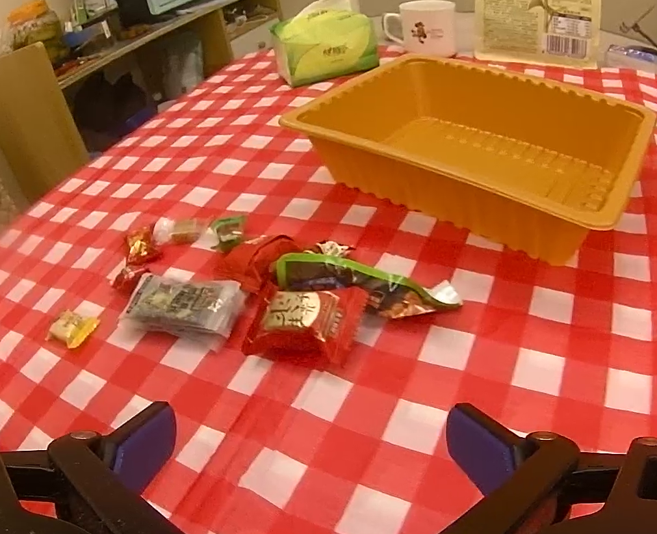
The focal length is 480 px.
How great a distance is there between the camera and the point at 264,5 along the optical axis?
4.769ft

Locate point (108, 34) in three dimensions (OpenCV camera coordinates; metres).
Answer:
(-0.544, -0.594, 1.035)

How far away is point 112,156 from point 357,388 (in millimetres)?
491

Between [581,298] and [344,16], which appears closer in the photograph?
[581,298]

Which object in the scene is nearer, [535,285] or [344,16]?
[535,285]

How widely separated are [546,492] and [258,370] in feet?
0.765

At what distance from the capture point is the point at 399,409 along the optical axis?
9.90 inches

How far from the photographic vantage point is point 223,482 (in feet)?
0.736

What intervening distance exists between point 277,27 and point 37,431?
0.610m

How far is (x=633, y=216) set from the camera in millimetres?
339

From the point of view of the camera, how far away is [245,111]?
2.010 feet

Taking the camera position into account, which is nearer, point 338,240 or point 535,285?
point 535,285

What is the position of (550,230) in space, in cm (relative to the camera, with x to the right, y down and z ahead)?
(14.3, -2.5, 29.0)

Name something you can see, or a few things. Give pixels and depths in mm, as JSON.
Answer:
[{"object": "big red packet", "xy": [305, 324], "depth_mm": 267}, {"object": "orange tray", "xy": [475, 147], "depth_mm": 449}]

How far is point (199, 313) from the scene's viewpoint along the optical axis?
30.2 centimetres

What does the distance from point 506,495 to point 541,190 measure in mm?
364

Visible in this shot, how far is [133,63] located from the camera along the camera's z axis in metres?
1.379

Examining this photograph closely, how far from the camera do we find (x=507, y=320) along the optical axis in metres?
0.285
